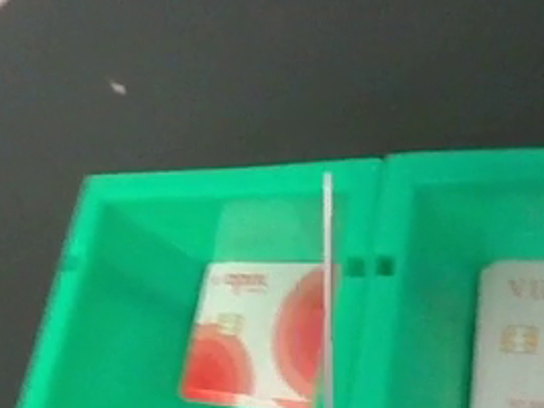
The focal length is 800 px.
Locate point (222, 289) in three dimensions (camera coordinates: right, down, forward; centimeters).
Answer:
(-2.0, 3.5, 33.0)

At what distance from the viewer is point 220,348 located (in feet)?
1.051

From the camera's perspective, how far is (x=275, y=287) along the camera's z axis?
0.319m

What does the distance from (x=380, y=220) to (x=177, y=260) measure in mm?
119

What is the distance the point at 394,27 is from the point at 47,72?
8.83 inches

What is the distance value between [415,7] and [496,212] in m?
0.156

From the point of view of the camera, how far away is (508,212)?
9.23 inches

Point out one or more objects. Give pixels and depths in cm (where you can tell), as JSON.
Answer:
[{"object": "thin credit card", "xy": [327, 301]}, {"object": "red card", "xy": [252, 337], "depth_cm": 31.5}]

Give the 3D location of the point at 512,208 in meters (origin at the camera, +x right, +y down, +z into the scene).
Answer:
(0.071, 0.001, 0.231)

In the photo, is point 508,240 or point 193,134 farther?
point 193,134

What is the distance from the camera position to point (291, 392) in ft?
0.982

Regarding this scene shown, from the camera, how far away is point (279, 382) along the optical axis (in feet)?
0.994

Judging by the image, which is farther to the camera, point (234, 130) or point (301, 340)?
point (234, 130)

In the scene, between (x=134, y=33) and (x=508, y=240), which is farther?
(x=134, y=33)

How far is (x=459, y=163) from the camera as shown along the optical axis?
22.5 centimetres

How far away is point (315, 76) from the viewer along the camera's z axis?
37.3cm

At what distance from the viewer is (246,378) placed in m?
0.310

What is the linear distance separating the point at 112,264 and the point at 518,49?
0.184 metres
